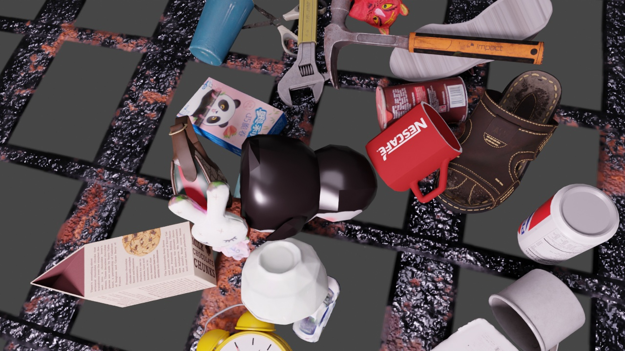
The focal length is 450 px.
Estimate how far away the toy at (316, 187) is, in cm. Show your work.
Edge pixels: (238, 185), (377, 185)
True span parallel to the image plane ≈ 18.4 cm
Span in the image = 377 - 238 = 139 px
Distance from the camera = focal length · true span / span in the image = 450 · 18.4 / 139 = 59.6 cm
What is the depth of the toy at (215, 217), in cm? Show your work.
Edge pixels: (209, 183), (245, 258)
True span parallel to the image plane ≈ 10.1 cm
Span in the image = √((245 - 209)² + (258 - 183)²) = 83 px
Distance from the camera = focal length · true span / span in the image = 450 · 10.1 / 83 = 54.8 cm
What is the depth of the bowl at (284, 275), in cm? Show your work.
Edge pixels: (241, 281), (327, 281)
True span parallel to the image plane ≈ 11.1 cm
Span in the image = 327 - 241 = 86 px
Distance from the camera = focal length · true span / span in the image = 450 · 11.1 / 86 = 58.1 cm
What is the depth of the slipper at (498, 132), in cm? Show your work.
Edge pixels: (545, 72), (453, 211)
True span parallel to the image plane ≈ 23.5 cm
Span in the image = √((545 - 453)² + (211 - 72)²) = 167 px
Distance from the camera = focal length · true span / span in the image = 450 · 23.5 / 167 = 63.3 cm
